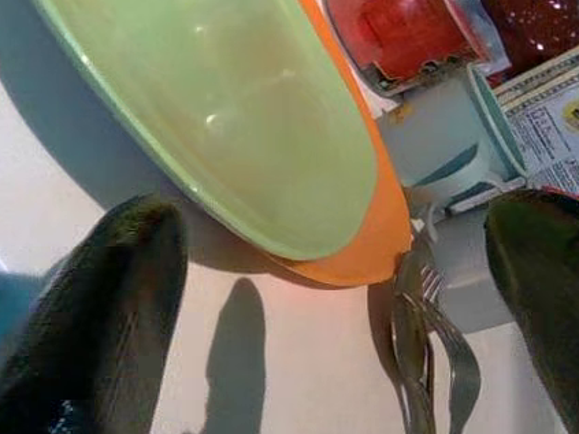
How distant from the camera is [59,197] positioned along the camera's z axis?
0.144 meters

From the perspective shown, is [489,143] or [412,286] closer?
[412,286]

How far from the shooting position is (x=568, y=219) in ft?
0.272

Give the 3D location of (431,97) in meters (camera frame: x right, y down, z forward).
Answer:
(0.091, -0.076, 0.349)

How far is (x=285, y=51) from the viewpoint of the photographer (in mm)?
283

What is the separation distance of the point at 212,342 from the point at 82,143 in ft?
0.230

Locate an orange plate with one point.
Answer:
(360, 251)

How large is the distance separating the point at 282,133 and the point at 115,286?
0.182 metres

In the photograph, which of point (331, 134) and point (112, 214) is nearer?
point (112, 214)

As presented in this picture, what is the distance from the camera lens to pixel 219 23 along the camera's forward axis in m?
0.242

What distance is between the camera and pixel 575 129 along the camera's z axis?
39.1 centimetres

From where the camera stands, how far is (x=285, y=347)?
0.199 metres

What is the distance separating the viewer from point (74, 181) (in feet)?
0.492

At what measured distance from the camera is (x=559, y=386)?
8.3 cm

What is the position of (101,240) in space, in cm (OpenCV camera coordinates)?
(-2.7, 0.3, 8.0)

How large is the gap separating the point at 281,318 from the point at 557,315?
13.2 centimetres

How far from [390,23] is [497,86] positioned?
132 mm

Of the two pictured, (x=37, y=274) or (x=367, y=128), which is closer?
(x=37, y=274)
